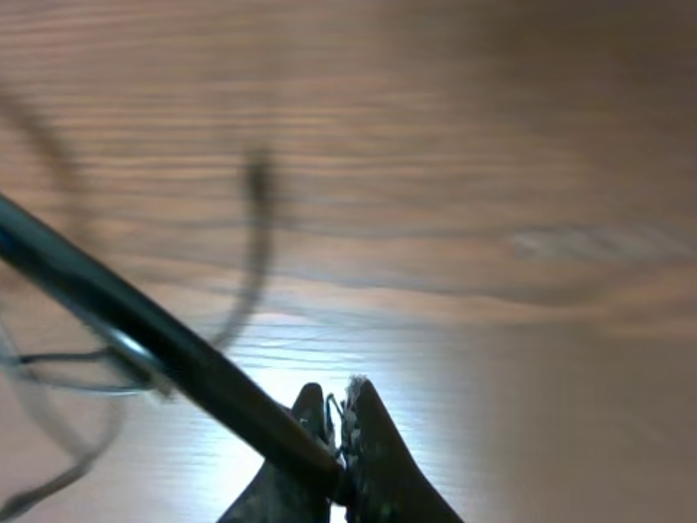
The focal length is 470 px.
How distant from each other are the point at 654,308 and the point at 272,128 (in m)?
0.210

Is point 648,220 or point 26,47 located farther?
point 26,47

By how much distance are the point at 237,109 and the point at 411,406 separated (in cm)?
18.2

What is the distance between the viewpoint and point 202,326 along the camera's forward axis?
261 millimetres

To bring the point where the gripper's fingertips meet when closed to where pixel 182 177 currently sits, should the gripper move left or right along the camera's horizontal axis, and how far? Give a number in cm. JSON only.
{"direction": "left", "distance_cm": 8.6}

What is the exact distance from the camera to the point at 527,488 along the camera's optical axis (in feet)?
0.832

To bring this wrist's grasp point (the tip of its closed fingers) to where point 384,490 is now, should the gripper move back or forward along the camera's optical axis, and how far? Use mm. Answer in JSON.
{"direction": "back", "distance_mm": 32}

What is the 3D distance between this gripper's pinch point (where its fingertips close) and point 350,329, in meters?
0.158

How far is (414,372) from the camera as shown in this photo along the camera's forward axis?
0.827 feet

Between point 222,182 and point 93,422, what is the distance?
166 millimetres

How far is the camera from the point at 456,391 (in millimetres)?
251

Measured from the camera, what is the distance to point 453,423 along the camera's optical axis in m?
0.253

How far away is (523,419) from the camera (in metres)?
0.249

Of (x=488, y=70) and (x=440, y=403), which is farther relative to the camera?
(x=440, y=403)

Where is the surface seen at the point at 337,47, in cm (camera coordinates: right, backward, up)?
(-0.6, -23.6, 10.8)

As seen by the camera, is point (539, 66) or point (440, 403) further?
point (440, 403)

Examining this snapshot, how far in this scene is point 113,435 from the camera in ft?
0.905

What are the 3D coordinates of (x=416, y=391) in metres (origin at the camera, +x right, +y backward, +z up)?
(0.036, -0.253, -0.069)

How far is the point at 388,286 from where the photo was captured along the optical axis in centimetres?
24.8

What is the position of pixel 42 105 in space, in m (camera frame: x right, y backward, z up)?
(-0.172, -0.255, 0.088)

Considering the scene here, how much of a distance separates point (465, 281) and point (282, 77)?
5.52 inches

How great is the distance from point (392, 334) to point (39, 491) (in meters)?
0.245

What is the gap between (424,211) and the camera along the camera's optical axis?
241 mm

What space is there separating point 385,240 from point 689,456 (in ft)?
0.611

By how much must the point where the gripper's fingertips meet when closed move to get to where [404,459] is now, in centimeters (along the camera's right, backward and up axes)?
(1.3, 2.7, 0.6)
